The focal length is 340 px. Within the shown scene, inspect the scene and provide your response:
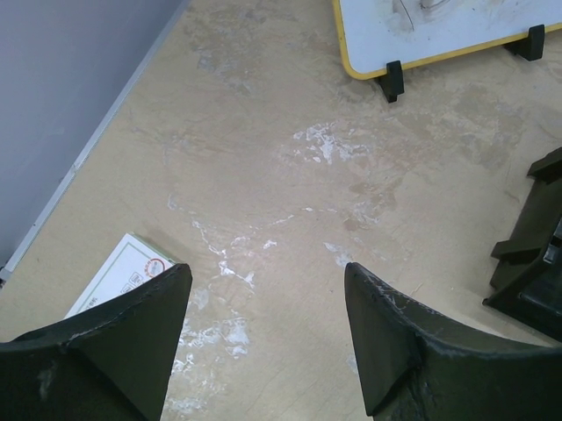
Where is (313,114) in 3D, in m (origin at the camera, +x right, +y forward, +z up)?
(0.029, 0.359, 0.104)

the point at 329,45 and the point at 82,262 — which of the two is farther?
the point at 329,45

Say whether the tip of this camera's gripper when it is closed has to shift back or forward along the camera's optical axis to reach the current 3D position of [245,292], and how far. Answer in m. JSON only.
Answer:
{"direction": "forward", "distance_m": 0.177}

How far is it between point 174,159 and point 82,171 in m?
0.10

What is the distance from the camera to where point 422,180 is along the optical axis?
33.9 cm

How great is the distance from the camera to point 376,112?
35.6 cm

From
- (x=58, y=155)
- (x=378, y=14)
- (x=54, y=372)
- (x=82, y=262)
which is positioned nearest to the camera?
(x=54, y=372)

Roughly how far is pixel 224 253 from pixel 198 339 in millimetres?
83

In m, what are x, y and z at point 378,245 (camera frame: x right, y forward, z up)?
(0.089, 0.328, -0.030)

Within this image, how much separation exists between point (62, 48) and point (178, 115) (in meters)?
0.12

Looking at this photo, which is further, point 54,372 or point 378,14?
point 378,14

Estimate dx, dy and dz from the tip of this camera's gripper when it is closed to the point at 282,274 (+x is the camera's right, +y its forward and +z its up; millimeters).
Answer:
(5, 179, -33)

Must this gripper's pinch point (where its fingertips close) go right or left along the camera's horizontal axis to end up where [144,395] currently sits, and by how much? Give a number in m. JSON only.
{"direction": "left", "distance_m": 0.032}

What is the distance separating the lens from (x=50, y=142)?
1.176 ft

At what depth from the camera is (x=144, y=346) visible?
96mm

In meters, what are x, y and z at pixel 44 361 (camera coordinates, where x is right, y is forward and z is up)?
(-0.040, 0.056, -0.025)

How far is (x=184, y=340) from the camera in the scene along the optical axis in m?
0.32

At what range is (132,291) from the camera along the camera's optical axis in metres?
0.11

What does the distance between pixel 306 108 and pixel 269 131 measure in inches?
1.85

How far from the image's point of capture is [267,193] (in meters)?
0.34

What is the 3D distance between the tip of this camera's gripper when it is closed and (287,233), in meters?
0.19

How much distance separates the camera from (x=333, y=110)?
0.36m

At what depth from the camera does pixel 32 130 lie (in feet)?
1.10

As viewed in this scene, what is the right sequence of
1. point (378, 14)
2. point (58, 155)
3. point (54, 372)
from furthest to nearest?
point (58, 155)
point (378, 14)
point (54, 372)

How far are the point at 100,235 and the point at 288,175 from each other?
0.655 ft

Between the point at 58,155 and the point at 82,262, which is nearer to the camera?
the point at 82,262

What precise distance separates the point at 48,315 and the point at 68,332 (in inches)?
12.79
